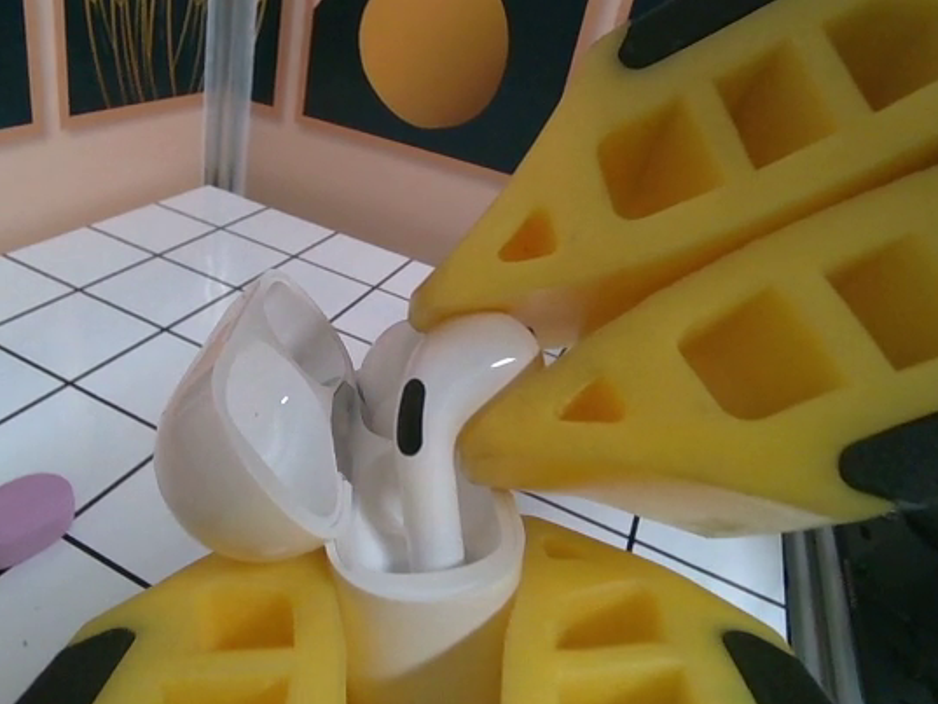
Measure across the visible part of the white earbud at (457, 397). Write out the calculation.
Physical size ~ 2.5 cm
Edge pixels: (407, 538), (488, 313)
Apparent size = sqrt((488 - 407)**2 + (538 - 313)**2) = 239 px
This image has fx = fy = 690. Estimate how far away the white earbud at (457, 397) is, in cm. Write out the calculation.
Distance = focal length * physical size / apparent size = 690 * 2.5 / 239 = 7.2 cm
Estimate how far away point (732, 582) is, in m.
0.44
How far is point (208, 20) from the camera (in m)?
0.82
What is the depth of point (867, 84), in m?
0.07
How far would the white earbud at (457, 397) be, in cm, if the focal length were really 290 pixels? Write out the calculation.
Distance = focal length * physical size / apparent size = 290 * 2.5 / 239 = 3.0 cm
